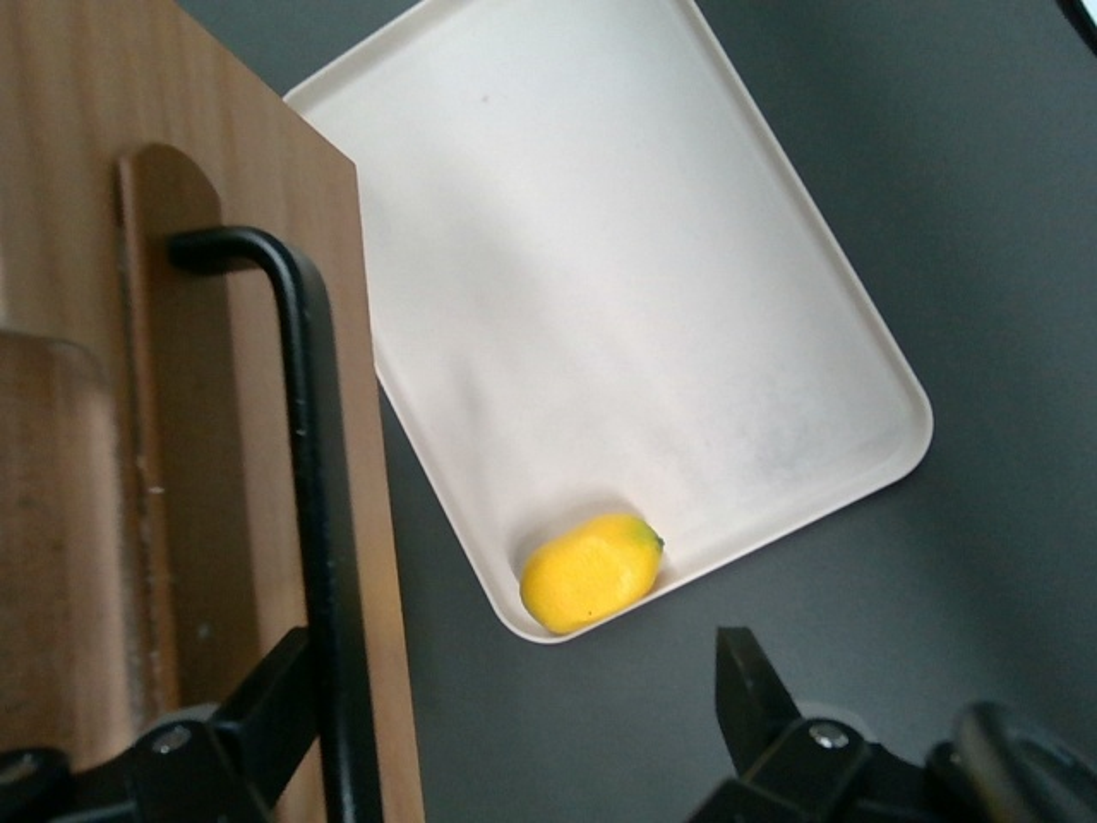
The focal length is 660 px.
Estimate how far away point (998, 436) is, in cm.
35.4
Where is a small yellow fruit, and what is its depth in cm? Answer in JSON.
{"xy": [590, 571], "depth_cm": 35.1}
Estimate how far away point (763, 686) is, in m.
0.11
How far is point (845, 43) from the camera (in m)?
0.37
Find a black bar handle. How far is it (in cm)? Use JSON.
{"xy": [317, 498], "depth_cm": 13.4}
